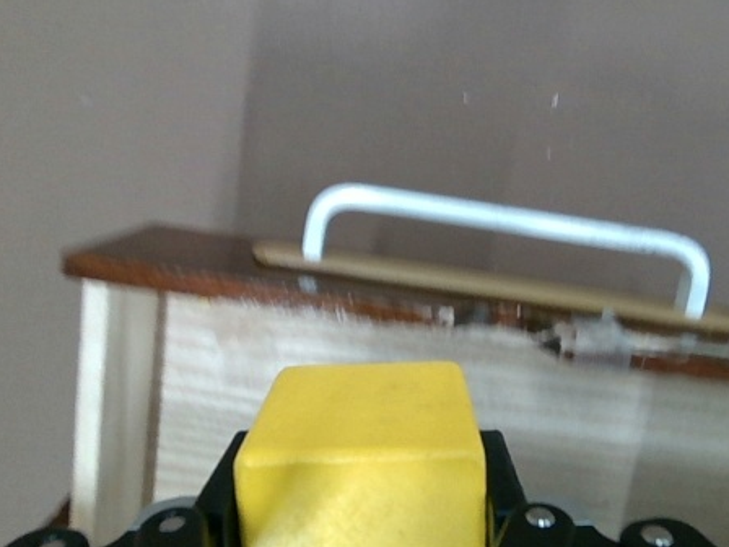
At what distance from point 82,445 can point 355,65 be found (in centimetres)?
24.9

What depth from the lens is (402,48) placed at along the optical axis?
14.65 inches

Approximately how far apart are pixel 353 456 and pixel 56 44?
14.47 inches

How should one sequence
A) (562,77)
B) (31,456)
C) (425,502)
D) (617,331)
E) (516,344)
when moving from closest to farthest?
(425,502)
(617,331)
(516,344)
(562,77)
(31,456)

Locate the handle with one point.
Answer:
[505,228]

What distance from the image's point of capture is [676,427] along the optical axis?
0.293 metres

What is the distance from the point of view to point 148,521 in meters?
0.122

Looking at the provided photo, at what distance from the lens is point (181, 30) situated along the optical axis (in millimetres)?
380

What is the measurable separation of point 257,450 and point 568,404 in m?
0.205

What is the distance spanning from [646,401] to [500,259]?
14.1cm

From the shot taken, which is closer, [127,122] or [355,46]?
[355,46]

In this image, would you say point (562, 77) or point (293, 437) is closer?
point (293, 437)

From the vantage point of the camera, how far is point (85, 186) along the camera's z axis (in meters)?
0.411

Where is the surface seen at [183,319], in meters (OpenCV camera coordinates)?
(-0.083, 0.021, 0.299)

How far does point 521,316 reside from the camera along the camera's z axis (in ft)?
0.767

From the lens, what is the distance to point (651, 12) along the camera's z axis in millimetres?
354

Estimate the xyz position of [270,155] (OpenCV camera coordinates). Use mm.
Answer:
(-58, -75, 397)

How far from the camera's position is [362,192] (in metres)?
0.250

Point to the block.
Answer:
(358, 495)
